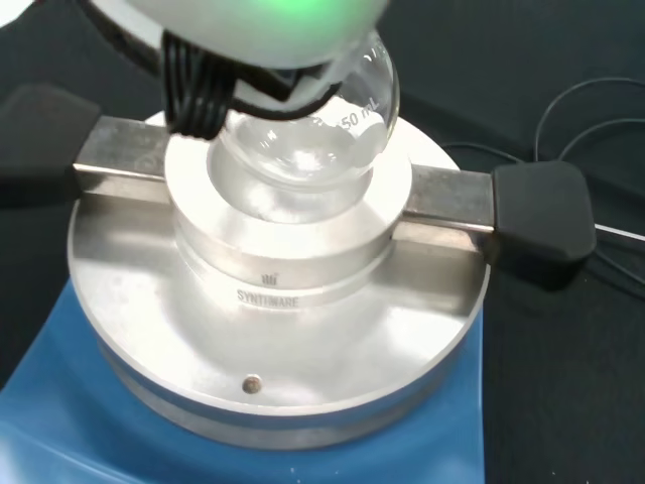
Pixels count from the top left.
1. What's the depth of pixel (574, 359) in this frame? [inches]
I'd estimate 11.8in.
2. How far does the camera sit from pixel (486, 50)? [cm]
It's about 44.7cm away.
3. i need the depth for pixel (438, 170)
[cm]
Estimated at 20.8cm.
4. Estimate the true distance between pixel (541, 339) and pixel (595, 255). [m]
They're about 0.070m apart.
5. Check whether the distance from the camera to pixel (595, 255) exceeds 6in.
Yes.
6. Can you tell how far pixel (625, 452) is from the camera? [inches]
Approximately 10.8in.
